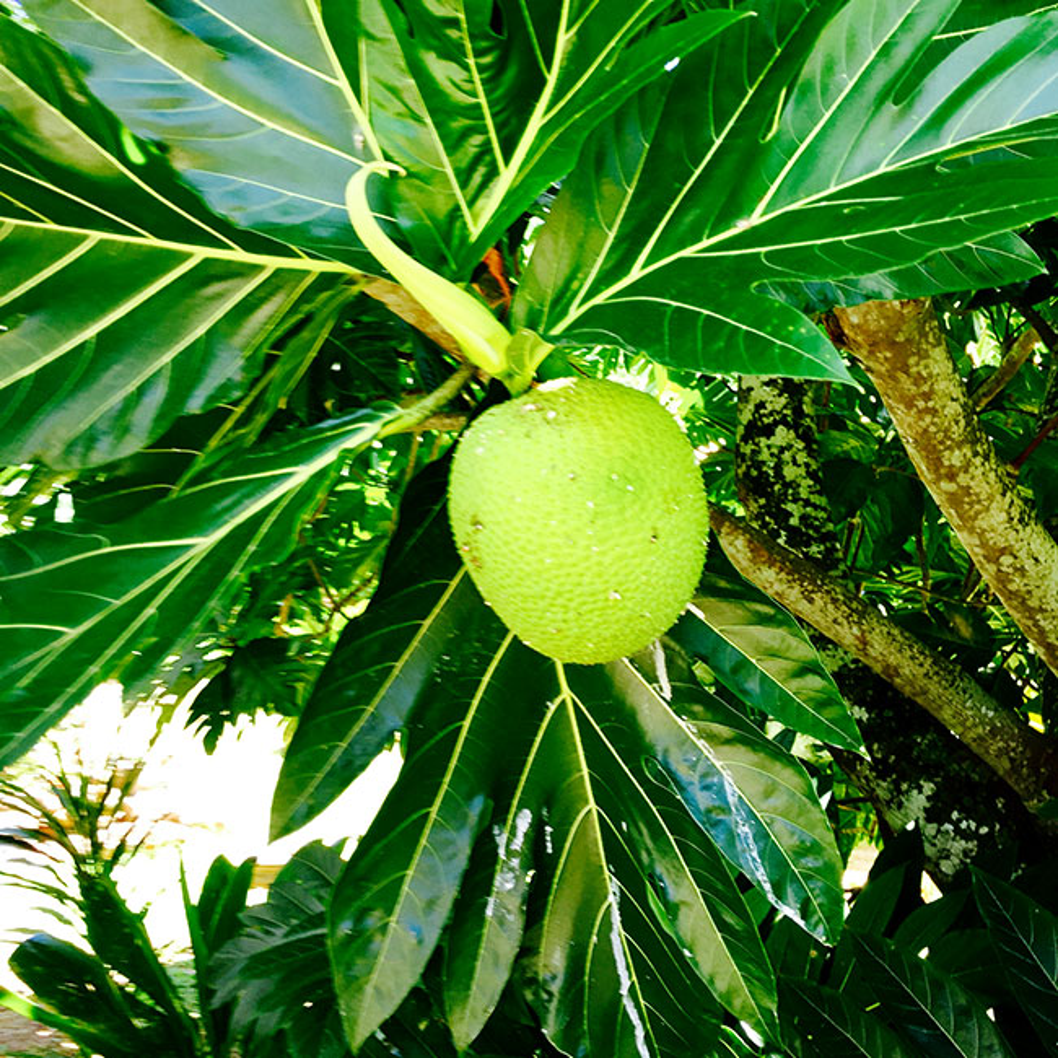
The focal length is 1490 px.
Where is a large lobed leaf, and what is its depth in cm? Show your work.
Location: (568, 850)
Endpoints: (305, 777), (837, 899)
Apparent span = √((837 − 305)² + (899 − 777)²) = 546 px
True span ≈ 37.0 cm
Depth = focal length × true span ÷ apparent span = 1490 × 37.0 ÷ 546 = 101.0 cm
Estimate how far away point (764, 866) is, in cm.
100.1
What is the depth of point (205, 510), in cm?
78.7
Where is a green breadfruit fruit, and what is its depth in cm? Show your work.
Location: (581, 516)
Endpoints: (546, 383), (620, 656)
Apparent span = √((620 − 546)² + (656 − 383)²) = 283 px
True span ≈ 15.1 cm
Depth = focal length × true span ÷ apparent span = 1490 × 15.1 ÷ 283 = 79.5 cm
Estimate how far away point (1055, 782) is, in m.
1.472
